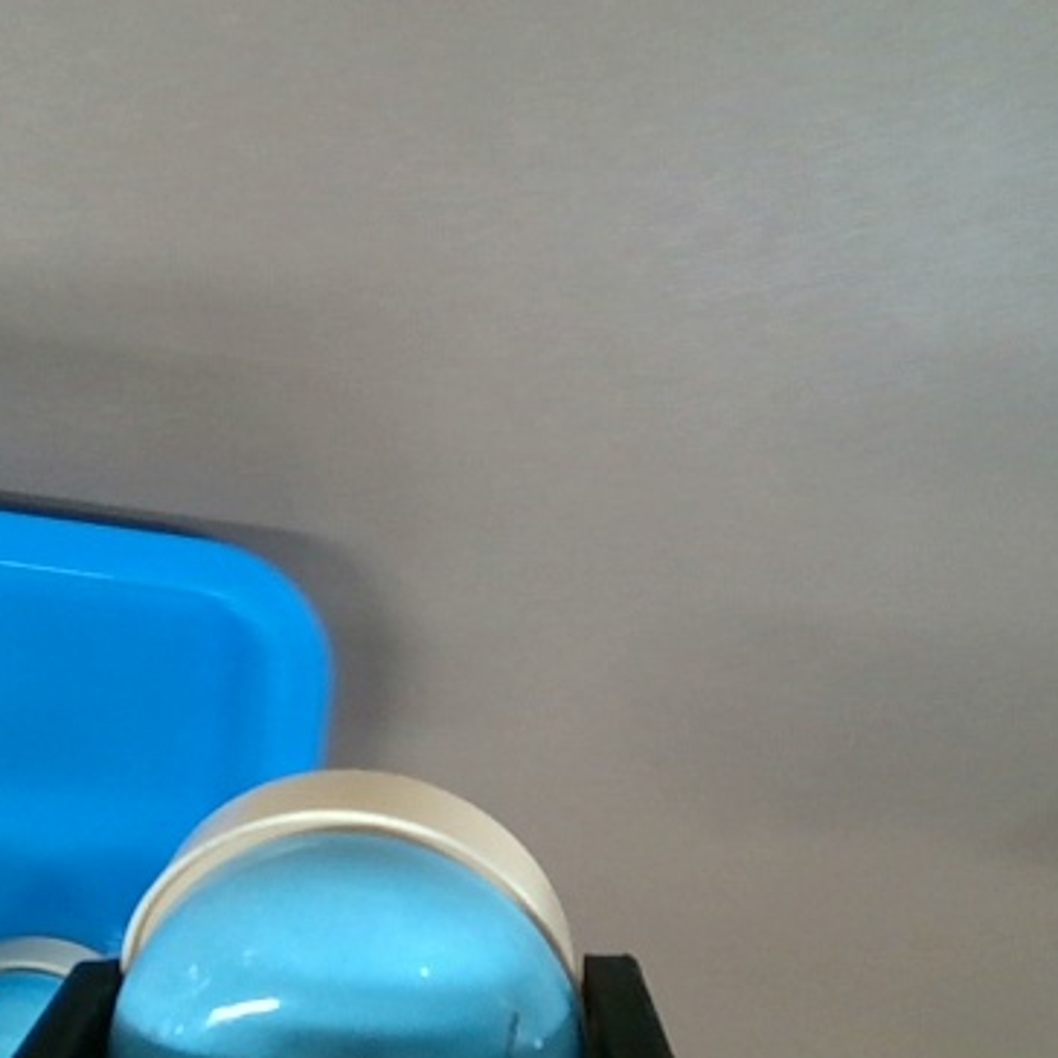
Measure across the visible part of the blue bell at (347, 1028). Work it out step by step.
True span ≈ 5.5 cm
Endpoints: (111, 1028), (582, 1028)
Apparent span = 582 - 111 = 471 px
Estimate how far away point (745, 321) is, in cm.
30.1
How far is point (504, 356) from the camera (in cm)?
30.3
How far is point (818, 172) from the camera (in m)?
0.291
